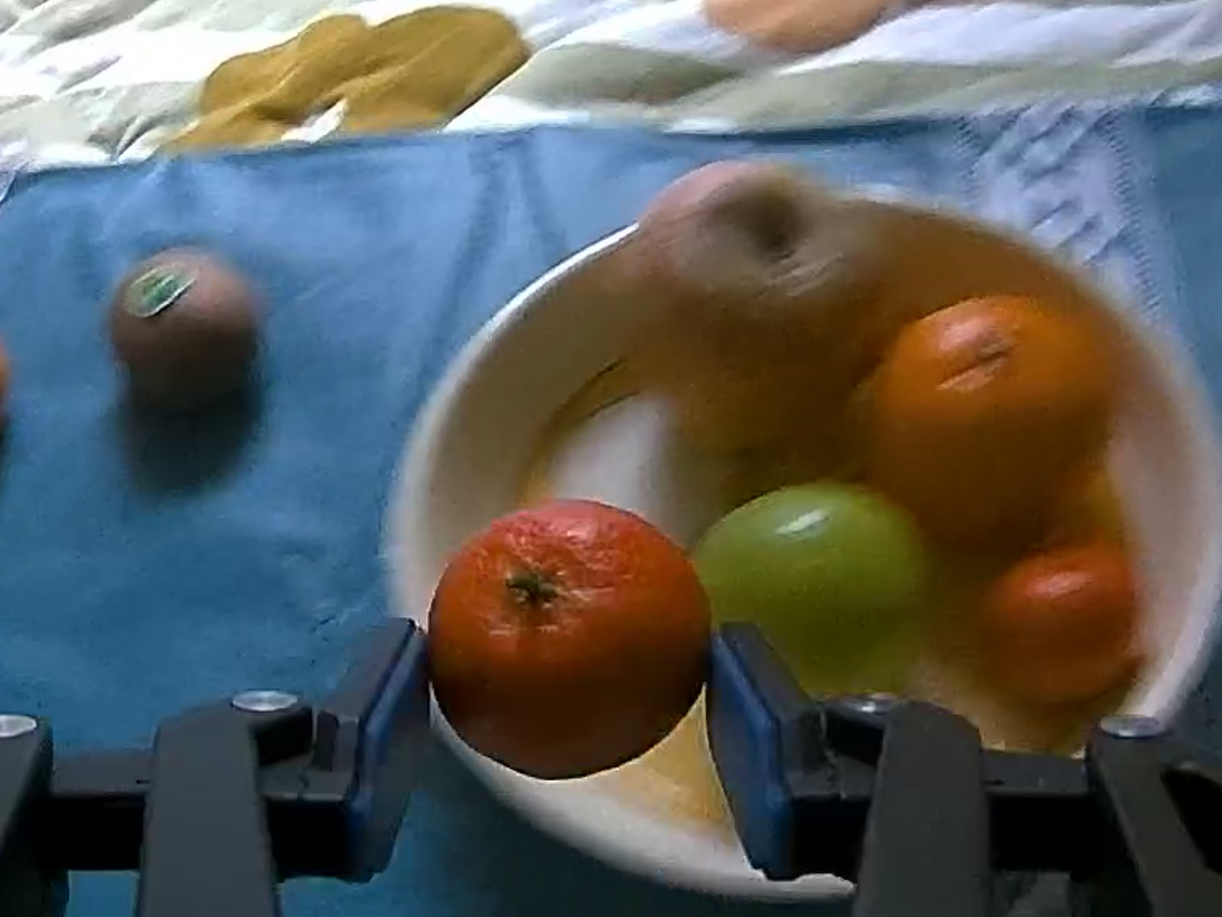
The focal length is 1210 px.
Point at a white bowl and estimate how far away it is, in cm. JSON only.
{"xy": [1211, 504], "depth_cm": 24.7}
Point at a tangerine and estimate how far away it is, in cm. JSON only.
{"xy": [568, 636], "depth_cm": 13.0}
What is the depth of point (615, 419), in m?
0.335
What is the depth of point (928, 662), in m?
0.266
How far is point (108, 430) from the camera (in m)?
0.382
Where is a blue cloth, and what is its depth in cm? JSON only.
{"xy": [287, 600], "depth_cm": 32.2}
